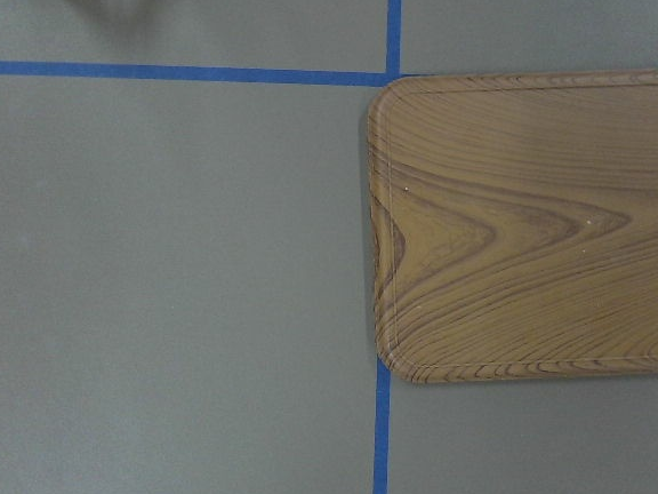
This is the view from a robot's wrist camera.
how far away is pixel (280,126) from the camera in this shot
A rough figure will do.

0.39 metres

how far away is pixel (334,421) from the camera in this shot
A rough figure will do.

0.38 metres

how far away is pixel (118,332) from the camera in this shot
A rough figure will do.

0.38 metres

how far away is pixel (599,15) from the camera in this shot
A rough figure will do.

0.39 metres

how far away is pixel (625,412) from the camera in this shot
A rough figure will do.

0.38 metres

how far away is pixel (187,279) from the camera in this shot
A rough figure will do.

0.38 metres

